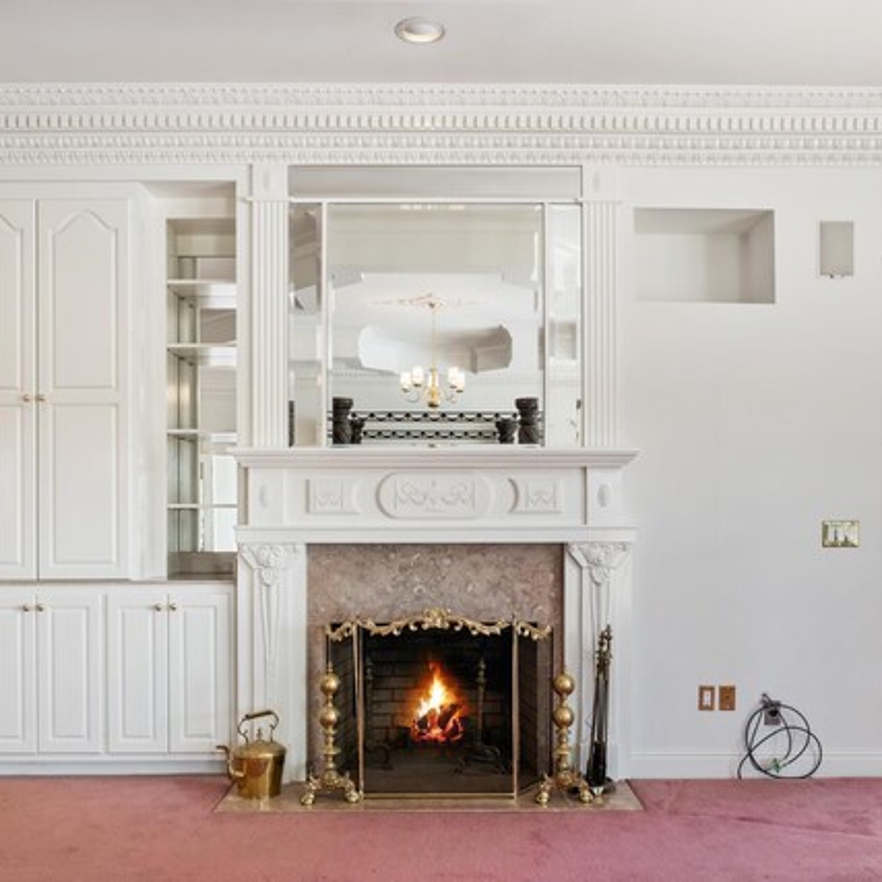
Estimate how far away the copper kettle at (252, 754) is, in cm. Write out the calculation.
Edges: (252, 711), (252, 800)
True span ≈ 34.1 cm
Span in pixels = 800 − 711 = 89 px
Focal length ≈ 910 px
Depth = focal length × true span ÷ span in pixels = 910 × 34.1 ÷ 89 = 348.7 cm
